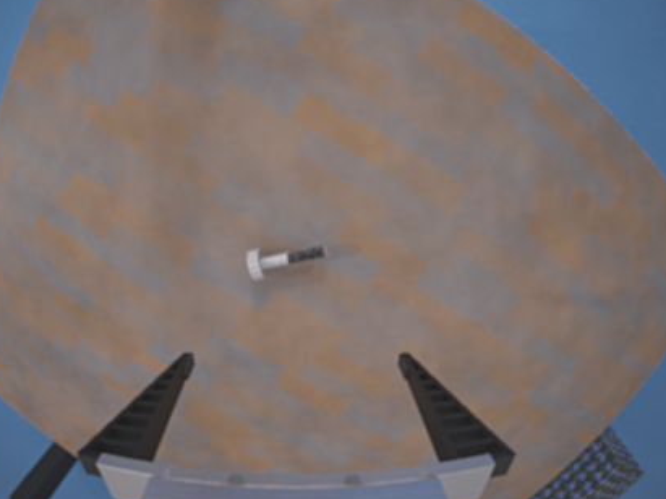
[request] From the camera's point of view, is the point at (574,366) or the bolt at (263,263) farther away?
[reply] point at (574,366)
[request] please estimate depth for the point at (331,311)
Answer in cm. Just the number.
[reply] 31.1
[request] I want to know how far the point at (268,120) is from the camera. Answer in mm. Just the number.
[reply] 265
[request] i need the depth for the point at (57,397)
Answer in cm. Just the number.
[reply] 36.5
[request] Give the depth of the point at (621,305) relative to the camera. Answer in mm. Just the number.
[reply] 306
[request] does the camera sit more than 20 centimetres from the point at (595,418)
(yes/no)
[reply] Yes
